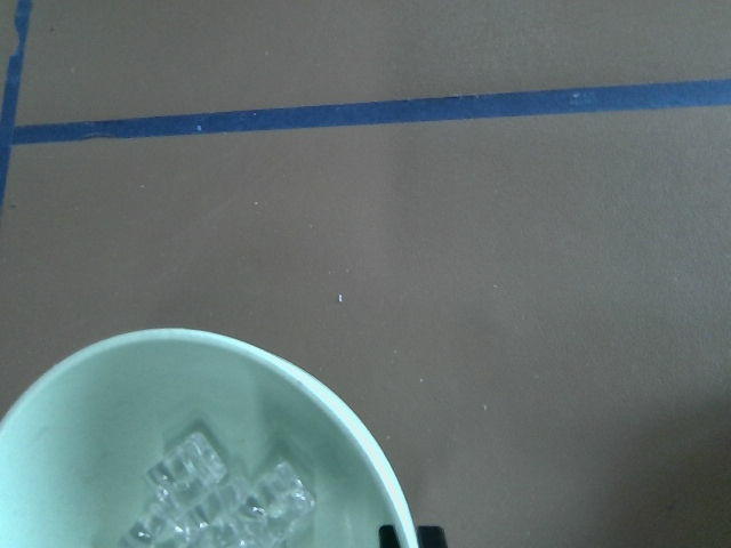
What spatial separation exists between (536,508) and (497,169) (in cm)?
12.9

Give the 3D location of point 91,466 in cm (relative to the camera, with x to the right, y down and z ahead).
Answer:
(-10.0, 7.1, 19.2)

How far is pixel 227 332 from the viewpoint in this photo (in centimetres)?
23.0

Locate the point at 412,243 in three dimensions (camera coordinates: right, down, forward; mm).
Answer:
(19, -12, 216)

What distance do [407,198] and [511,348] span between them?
0.073m

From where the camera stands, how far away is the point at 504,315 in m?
0.204

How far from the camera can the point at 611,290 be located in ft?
0.645

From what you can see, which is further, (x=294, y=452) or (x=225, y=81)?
(x=225, y=81)

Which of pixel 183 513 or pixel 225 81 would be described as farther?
pixel 225 81

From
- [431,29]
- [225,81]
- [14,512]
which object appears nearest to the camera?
[14,512]

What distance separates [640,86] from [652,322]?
9.1cm

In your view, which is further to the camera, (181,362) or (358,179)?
(358,179)

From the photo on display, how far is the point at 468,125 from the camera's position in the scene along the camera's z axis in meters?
0.217

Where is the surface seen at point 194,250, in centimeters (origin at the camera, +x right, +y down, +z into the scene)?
(-7.8, -1.0, 23.9)

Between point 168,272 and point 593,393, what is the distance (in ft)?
0.606

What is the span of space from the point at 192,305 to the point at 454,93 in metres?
0.146

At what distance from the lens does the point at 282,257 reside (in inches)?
9.00

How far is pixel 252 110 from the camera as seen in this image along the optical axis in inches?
9.50

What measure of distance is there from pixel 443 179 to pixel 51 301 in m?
0.193

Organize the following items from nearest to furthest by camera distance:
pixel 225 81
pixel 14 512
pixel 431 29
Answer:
pixel 14 512, pixel 431 29, pixel 225 81

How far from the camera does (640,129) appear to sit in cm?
20.2

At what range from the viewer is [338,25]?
9.34 inches

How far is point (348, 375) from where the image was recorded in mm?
215
